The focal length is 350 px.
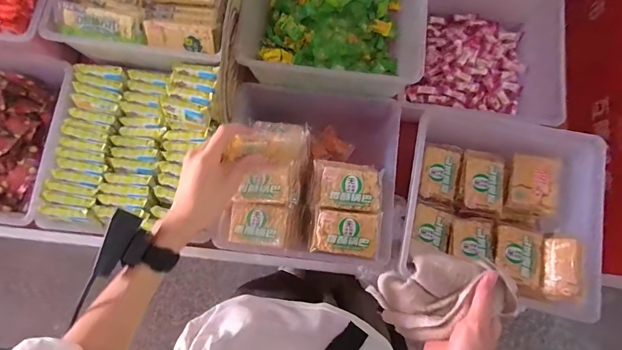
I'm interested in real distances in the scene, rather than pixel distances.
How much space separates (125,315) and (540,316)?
1.564m

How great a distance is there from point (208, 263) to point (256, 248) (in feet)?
2.956

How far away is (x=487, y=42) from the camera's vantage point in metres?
0.762

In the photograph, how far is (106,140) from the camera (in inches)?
23.93

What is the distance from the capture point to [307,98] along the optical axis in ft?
2.183

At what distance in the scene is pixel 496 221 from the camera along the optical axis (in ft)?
2.106

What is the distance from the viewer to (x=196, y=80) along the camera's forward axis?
582 millimetres

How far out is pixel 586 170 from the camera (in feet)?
1.979

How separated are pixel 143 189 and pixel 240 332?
30.1cm

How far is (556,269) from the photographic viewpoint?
576 millimetres

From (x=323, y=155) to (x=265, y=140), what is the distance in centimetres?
30.7

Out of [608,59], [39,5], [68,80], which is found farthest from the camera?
[608,59]

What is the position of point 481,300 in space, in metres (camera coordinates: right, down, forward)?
(0.180, 0.131, 0.369)

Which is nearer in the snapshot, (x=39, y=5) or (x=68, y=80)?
(x=39, y=5)

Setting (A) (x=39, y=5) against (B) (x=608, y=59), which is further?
(B) (x=608, y=59)

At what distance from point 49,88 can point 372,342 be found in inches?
29.66

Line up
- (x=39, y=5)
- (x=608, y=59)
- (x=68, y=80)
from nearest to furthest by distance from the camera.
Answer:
(x=39, y=5) < (x=68, y=80) < (x=608, y=59)

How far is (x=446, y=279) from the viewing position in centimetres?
40.1

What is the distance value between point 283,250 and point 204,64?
338mm

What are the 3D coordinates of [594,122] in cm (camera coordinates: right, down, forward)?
(101.6, -18.9, 126.0)

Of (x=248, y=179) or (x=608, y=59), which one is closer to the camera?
(x=248, y=179)

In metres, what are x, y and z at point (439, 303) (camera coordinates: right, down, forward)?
(0.146, 0.146, 0.400)

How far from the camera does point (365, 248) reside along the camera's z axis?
0.577 m
